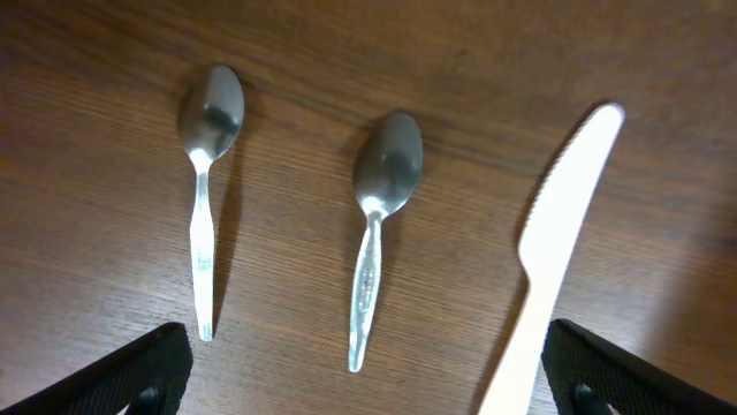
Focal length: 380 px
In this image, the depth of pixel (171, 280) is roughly 8 inches.
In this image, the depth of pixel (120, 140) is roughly 7 inches.
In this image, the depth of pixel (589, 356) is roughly 3 inches.
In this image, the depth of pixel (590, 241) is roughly 7 inches.
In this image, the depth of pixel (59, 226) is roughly 7 inches.
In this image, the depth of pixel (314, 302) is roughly 7 inches.
